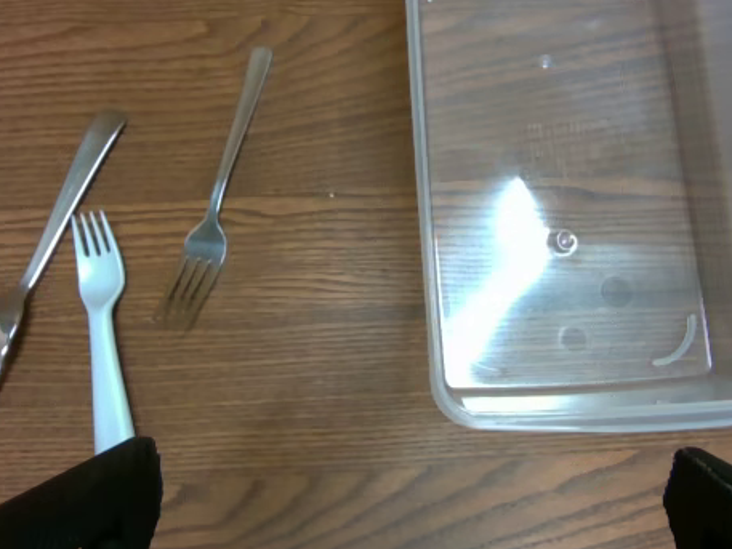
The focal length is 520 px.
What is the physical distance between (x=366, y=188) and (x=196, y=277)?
0.111m

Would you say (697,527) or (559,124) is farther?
(559,124)

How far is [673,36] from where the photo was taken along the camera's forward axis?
0.326m

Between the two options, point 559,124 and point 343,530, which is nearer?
point 343,530

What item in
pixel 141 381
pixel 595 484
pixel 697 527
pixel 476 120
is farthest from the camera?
pixel 476 120

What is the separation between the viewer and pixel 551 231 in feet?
0.997

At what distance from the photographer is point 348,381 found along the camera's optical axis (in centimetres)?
29.2

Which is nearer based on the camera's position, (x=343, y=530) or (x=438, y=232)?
(x=343, y=530)

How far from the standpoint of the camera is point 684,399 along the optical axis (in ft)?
0.908

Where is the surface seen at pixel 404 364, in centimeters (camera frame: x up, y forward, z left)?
(-5.1, 29.3, -2.2)

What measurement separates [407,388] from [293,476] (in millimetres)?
77

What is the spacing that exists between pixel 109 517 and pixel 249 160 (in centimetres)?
26.3

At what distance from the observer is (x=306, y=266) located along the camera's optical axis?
30.7cm

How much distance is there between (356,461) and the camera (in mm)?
283

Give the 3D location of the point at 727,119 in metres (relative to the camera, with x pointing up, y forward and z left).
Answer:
(0.100, 0.312, -0.232)

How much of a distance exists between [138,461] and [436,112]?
0.918ft

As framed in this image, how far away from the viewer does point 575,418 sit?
201 mm

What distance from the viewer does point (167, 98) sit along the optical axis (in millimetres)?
334

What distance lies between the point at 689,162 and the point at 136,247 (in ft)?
1.113

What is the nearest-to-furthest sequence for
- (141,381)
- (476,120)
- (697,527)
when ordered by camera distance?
(697,527), (141,381), (476,120)

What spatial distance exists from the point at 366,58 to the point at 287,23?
0.056 metres

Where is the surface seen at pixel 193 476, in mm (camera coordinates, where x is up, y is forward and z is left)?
(-108, 287, 92)

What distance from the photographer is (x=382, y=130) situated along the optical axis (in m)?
0.323
